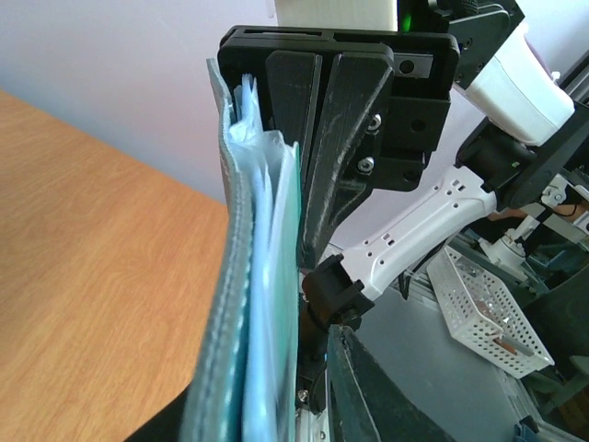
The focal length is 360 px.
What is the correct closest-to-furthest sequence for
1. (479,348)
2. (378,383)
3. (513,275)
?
1. (378,383)
2. (479,348)
3. (513,275)

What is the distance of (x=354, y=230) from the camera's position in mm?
803

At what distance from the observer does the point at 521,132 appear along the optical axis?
356mm

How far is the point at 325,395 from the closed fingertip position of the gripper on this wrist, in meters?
0.43

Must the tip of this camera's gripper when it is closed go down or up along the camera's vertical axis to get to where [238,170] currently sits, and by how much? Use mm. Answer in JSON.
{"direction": "up", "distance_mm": 45}

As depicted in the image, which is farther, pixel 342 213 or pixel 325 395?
pixel 325 395

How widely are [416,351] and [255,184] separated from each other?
685 mm

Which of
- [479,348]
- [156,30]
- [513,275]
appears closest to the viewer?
[156,30]

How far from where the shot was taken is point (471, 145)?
42.1cm

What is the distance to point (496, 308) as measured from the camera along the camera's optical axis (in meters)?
0.89

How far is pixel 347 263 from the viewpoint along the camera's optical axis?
1.507ft

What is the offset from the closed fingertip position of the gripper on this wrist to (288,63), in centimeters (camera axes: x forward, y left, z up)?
(3.7, 0.2, 9.1)

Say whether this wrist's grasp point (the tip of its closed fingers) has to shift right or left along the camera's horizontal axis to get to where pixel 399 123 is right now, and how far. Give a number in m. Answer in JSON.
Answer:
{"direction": "right", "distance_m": 0.047}

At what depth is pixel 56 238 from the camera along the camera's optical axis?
45.9 cm

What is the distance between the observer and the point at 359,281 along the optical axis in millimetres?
440

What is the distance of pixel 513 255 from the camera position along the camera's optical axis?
126.4cm

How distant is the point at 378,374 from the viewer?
68 millimetres

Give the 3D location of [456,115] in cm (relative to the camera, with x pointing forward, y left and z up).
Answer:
(66.2, -30.4, 19.0)

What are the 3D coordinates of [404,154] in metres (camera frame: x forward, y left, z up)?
(0.167, -0.052, 0.030)

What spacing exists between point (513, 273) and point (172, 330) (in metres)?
1.24

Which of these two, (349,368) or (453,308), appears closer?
(349,368)

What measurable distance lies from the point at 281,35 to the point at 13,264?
0.42m

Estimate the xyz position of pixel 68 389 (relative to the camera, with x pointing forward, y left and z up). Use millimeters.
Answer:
(337, 211, -162)

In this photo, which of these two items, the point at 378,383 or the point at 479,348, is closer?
the point at 378,383

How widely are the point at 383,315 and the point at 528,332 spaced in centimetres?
37.3

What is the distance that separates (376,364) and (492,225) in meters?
1.45

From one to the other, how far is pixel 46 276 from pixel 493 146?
0.53m
